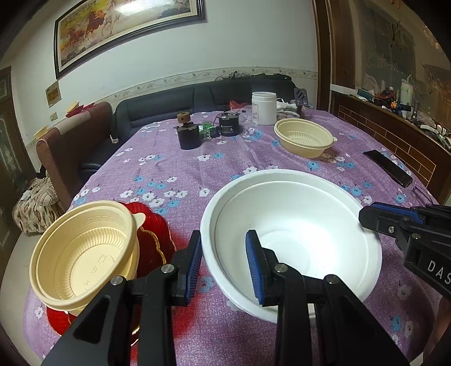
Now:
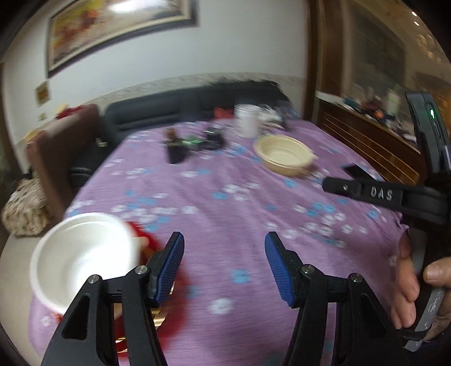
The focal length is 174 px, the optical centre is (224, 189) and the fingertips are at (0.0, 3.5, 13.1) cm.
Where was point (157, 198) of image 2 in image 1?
[168, 182]
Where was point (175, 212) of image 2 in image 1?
[188, 196]
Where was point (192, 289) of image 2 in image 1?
[206, 281]
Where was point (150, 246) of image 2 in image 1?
[157, 231]
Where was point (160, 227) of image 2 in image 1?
[171, 211]
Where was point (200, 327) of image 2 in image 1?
[213, 328]
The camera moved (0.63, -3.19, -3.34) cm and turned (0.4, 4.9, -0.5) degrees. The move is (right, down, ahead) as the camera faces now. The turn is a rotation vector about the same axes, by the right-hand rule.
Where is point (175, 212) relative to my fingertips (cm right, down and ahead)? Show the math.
In image 1: (188, 196)
Lens distortion: too large to triangulate
Estimated depth ≈ 31.5 cm
Right of the camera ≈ -9.4 cm
Down from the camera ≈ 4.3 cm
Offset = (right, down, depth) − fingertips = (-9.4, 4.3, 31.5) − (0.0, 3.5, 13.1) = (-9.4, 0.8, 18.4) cm
If I closed now, would that point be between the fingertips? no
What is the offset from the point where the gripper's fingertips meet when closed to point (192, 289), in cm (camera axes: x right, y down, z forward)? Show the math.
In image 1: (206, 281)
Lens distortion: too large to triangulate
Estimated depth ≈ 20.0 cm
Right of the camera ≈ -4.3 cm
Down from the camera ≈ 13.3 cm
Offset = (right, down, depth) − fingertips = (-4.3, 13.3, 20.0) − (0.0, 3.5, 13.1) = (-4.3, 9.8, 6.9) cm
If I closed now, would that point be between the fingertips? no
